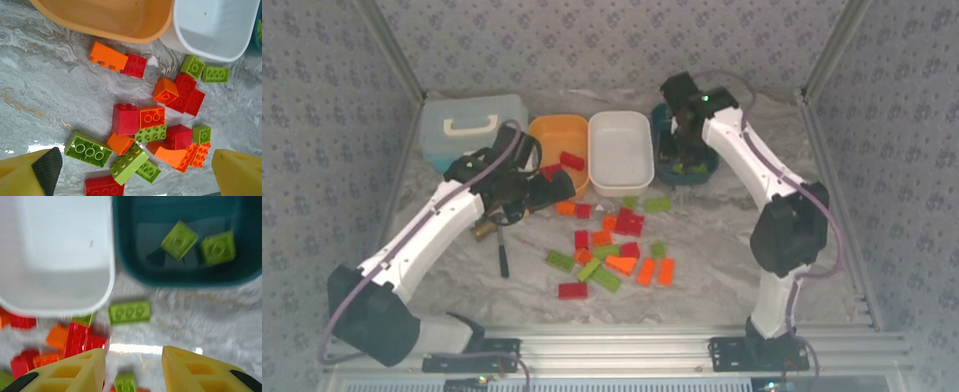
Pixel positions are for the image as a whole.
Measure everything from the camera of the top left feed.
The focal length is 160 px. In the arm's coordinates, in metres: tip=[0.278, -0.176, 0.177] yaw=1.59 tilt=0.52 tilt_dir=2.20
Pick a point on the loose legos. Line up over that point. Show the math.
Loose legos: at (155, 122)
Where the gripper would land: (88, 106)
Offset right in the image ≈ 0.106 m
Offset up in the image ≈ -0.035 m
Image right, in the arm's axes = (cos(yaw), sin(yaw)) = (cos(1.59), sin(1.59)) = (-0.019, 1.000)
Image up, in the arm's axes = (-sin(yaw), cos(yaw)) = (-1.000, -0.019)
Move = offset right × image right + offset up × image up = 0.106 × (-0.019, 1.000) + (-0.035) × (-1.000, -0.019) = (0.033, 0.107) m
Goal = tip + move = (0.278, -0.176) + (0.033, 0.107) = (0.311, -0.069) m
Distance to move = √(0.033² + 0.107²) = 0.112 m
Lined up already (within 0.02 m)? 0.112 ≥ 0.02, so no
